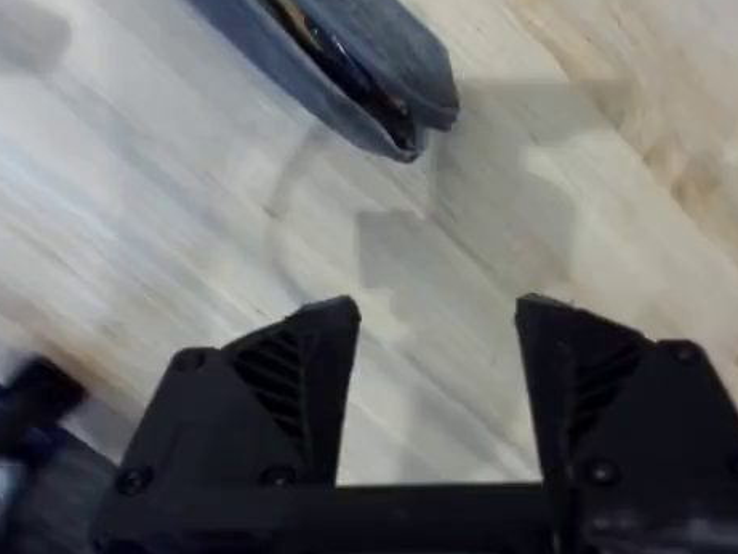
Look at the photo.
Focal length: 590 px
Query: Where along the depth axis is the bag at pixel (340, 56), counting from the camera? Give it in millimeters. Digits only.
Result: 317
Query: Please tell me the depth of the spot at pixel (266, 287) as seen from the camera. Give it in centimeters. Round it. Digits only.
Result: 44
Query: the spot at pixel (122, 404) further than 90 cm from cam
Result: No
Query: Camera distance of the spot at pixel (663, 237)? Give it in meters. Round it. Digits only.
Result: 0.42
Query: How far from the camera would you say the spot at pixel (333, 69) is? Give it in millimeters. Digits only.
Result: 325
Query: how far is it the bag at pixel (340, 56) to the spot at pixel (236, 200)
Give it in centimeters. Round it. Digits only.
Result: 14
